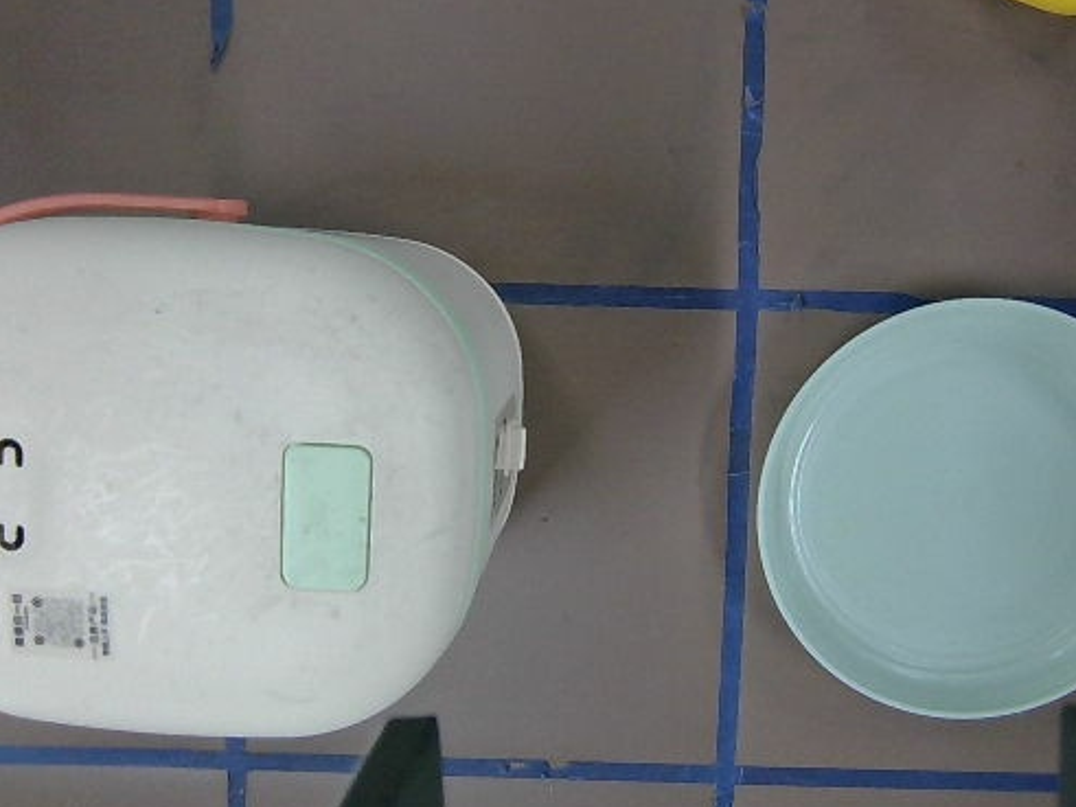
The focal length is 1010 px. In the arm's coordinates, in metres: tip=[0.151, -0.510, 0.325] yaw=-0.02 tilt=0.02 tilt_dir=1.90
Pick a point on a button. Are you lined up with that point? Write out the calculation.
Button: at (325, 544)
Going straight down, the gripper lands at: (701, 435)
Error right in the image ≈ -0.116 m
Error up in the image ≈ -0.004 m
Image right, in the arm's axes = (cos(yaw), sin(yaw)) = (cos(-0.02), sin(-0.02)) = (1.000, -0.020)
Image up, in the arm's axes = (-sin(yaw), cos(yaw)) = (0.020, 1.000)
Move = error right · image right + error up · image up = -0.116 · (1.000, -0.020) + (-0.004) · (0.020, 1.000) = (-0.116, -0.002) m
New position = tip + move = (0.151, -0.510) + (-0.116, -0.002) = (0.035, -0.512) m
Length of the move = √((-0.116)² + (-0.002)²) = 0.116 m
Lined up (within 0.02 m)? 0.116 ≥ 0.02, so no
